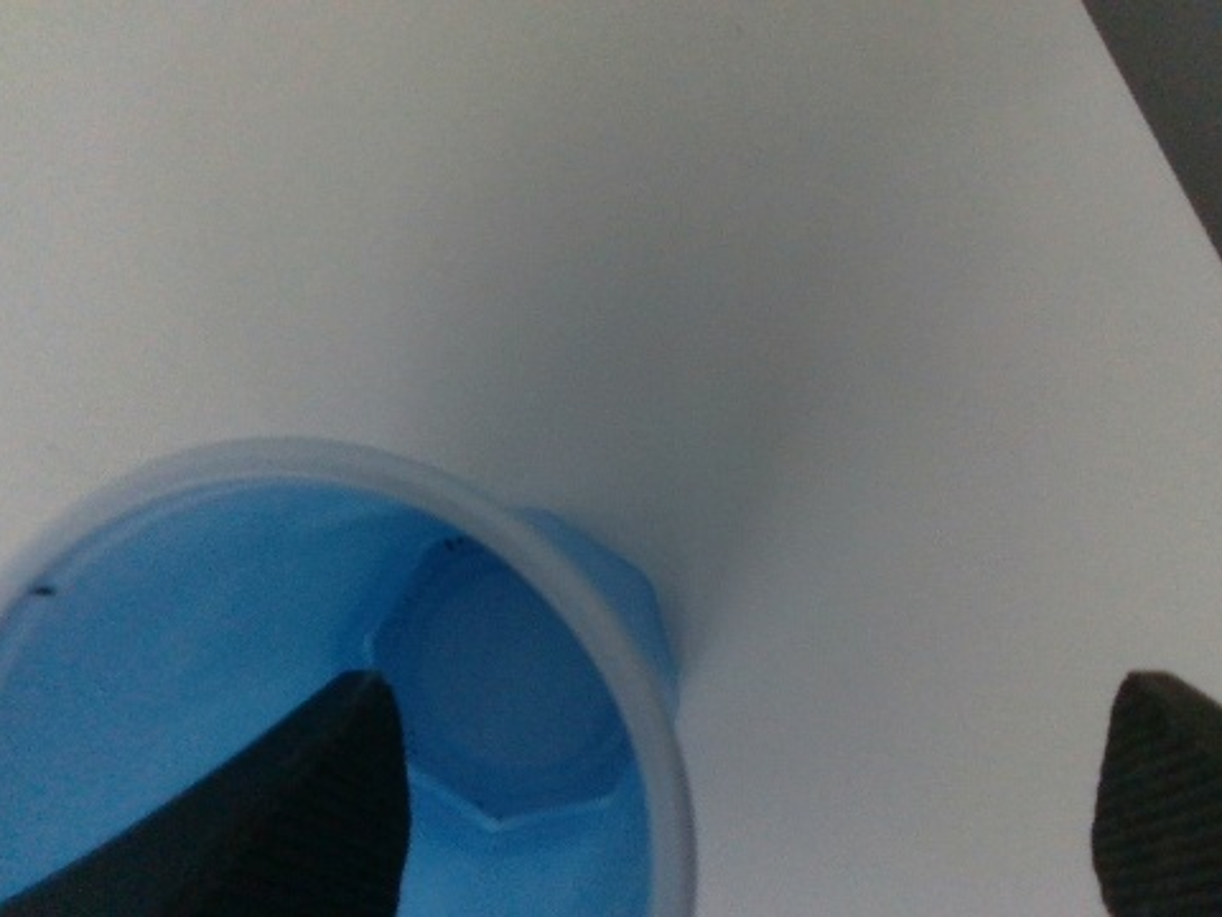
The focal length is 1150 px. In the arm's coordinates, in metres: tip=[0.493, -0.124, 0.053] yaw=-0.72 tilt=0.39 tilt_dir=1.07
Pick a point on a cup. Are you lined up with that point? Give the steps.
Cup: pixel (176, 635)
Spot straight below the gripper: (757, 689)
Gap right in the image ≈ -0.061 m
Gap up in the image ≈ 0.013 m
Image right, in the arm's axes = (cos(yaw), sin(yaw)) = (cos(-0.72), sin(-0.72)) = (0.752, -0.659)
Image up, in the arm's axes = (-sin(yaw), cos(yaw)) = (0.659, 0.752)
Move = gap right × image right + gap up × image up = -0.061 × (0.752, -0.659) + 0.013 × (0.659, 0.752) = (-0.037, 0.050) m
Goal = tip + move = (0.493, -0.124) + (-0.037, 0.050) = (0.456, -0.074) m
Length of the move = √((-0.037)² + 0.050²) = 0.062 m
Lined up (within 0.02 m)? 0.062 ≥ 0.02, so no
